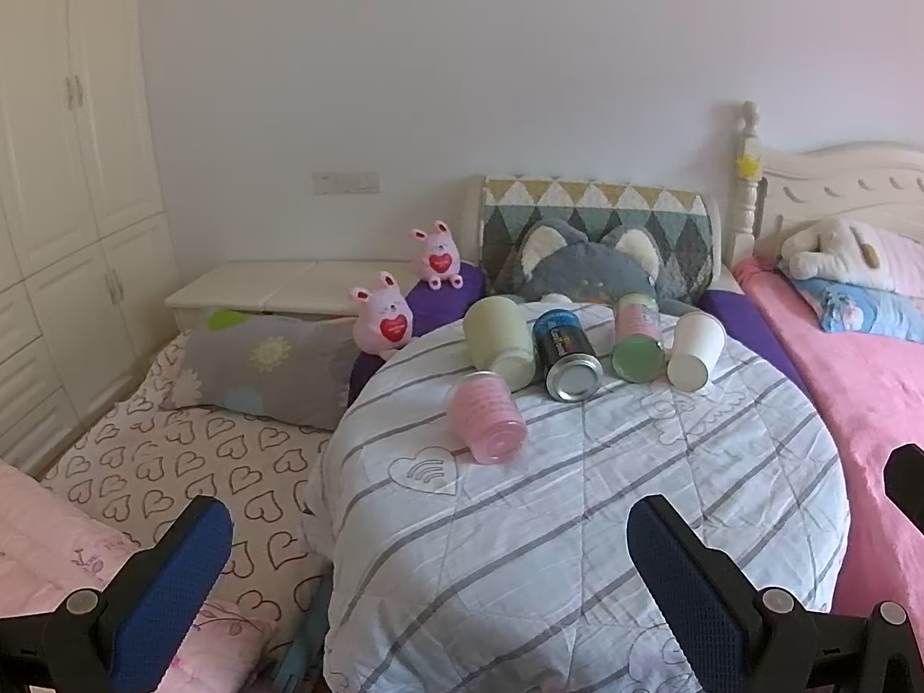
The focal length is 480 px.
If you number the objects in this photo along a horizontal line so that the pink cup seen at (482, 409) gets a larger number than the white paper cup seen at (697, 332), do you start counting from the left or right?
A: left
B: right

B

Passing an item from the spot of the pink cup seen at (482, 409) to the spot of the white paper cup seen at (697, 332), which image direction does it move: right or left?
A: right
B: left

A

